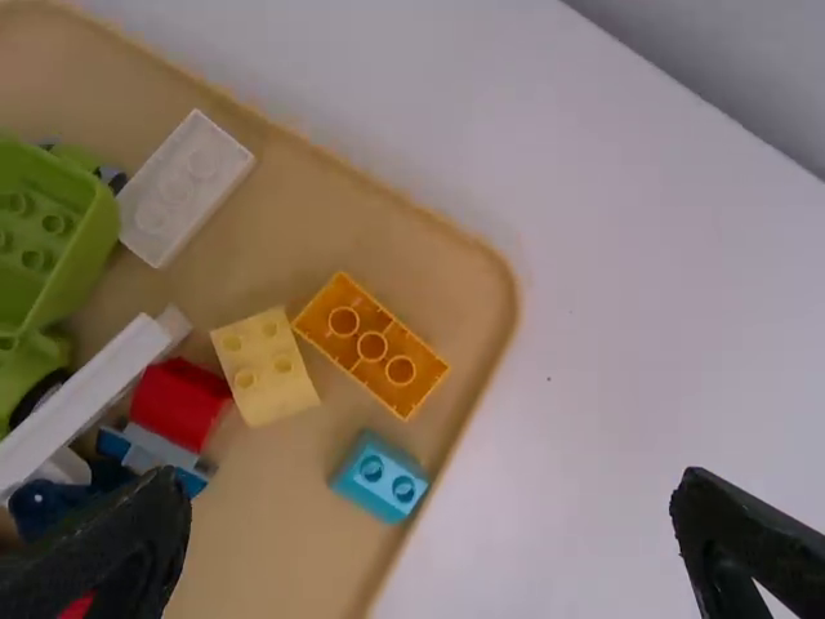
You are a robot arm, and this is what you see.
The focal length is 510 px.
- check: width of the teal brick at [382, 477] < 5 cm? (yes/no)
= yes
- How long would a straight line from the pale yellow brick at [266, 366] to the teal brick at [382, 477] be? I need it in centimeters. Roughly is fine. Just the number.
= 7
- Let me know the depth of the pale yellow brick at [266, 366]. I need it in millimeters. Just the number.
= 213
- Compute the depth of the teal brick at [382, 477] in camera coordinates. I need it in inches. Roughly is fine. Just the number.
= 8
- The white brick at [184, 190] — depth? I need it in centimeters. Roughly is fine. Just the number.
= 22
